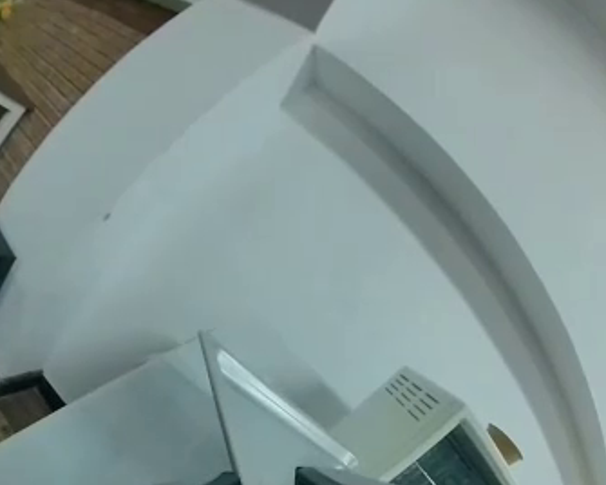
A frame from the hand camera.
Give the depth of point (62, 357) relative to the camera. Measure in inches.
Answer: 26.9in
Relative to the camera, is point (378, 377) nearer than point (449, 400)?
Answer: No
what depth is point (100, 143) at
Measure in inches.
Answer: 25.9in
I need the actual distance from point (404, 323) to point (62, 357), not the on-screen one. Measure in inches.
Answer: 45.1in
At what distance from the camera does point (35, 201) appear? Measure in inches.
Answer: 24.1in
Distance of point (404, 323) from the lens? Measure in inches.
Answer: 29.5in
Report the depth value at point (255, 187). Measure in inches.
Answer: 32.4in
